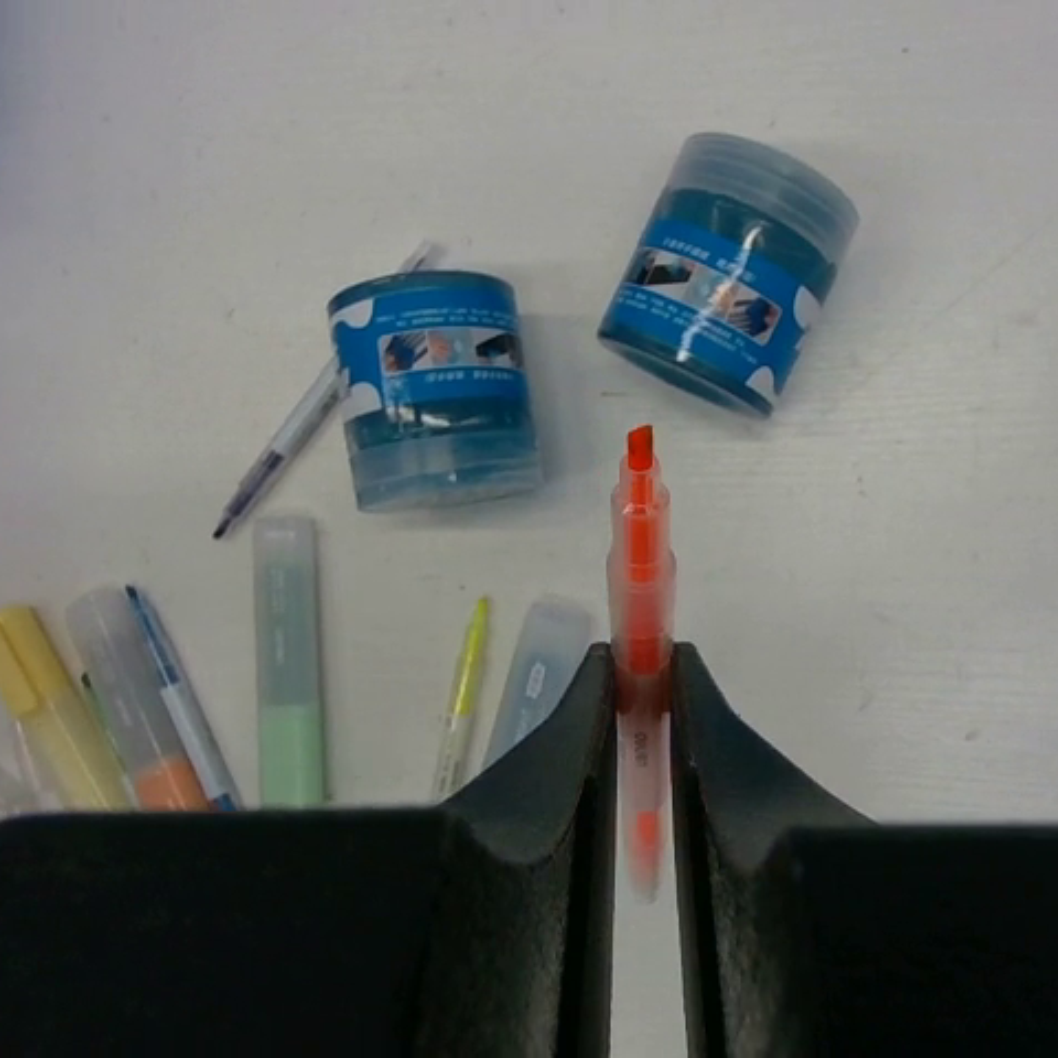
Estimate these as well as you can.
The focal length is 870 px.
> Find the depth of the thin orange-red pen at (640, 552). Round it. Use a full sentence.
The z-distance from the camera to the thin orange-red pen at (640, 552) is 12 cm.
> Does the width of the small round blue tub at (435, 386) exceed 2 cm? (Y/N)
Y
> From the camera, how far is the small round blue tub at (435, 386)? Round it. Use a full sentence.
The photo places the small round blue tub at (435, 386) at a depth of 27 cm.
